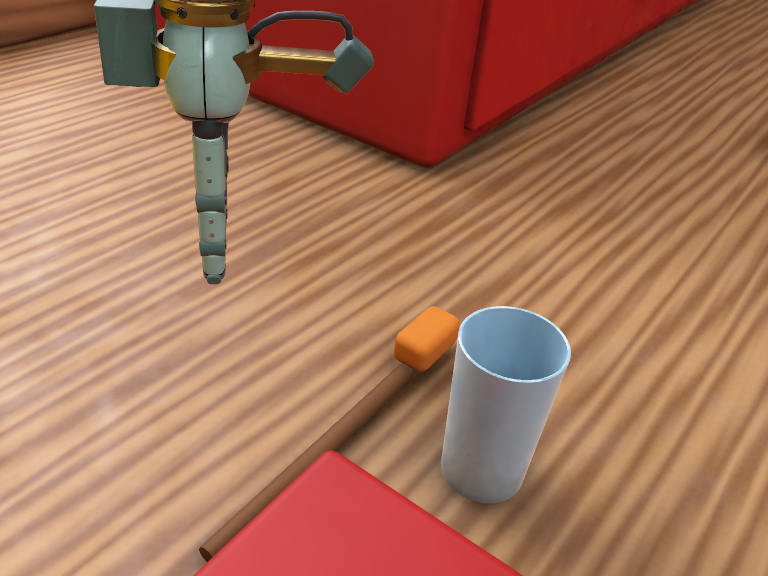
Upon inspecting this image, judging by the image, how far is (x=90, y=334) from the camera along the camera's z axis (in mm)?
614

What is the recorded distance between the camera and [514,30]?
2.855 feet

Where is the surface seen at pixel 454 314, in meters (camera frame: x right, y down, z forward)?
(0.067, 0.025, 0.673)

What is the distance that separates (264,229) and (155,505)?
0.35 meters

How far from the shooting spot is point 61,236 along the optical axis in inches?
28.54

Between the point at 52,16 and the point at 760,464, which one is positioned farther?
the point at 52,16

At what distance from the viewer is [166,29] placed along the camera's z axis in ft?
0.89

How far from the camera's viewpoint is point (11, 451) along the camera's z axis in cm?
51.1

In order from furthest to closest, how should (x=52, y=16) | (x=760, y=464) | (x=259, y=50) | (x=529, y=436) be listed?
1. (x=52, y=16)
2. (x=760, y=464)
3. (x=529, y=436)
4. (x=259, y=50)

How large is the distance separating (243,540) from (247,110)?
744 millimetres

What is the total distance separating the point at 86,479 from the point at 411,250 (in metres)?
0.39

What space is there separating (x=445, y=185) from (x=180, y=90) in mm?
623

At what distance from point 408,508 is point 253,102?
2.513ft

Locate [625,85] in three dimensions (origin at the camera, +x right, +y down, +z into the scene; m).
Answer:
(0.408, -0.342, 1.189)

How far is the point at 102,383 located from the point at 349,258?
0.27 meters

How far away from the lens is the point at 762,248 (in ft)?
2.66

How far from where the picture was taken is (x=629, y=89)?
3.856ft

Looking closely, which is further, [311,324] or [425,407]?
[311,324]

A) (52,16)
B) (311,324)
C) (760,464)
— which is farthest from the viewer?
(52,16)

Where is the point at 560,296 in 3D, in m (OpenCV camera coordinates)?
(0.178, 0.009, 0.709)

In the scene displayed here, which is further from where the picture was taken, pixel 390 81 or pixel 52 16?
pixel 52 16

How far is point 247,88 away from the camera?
0.28 meters

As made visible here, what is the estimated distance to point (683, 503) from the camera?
0.52 m
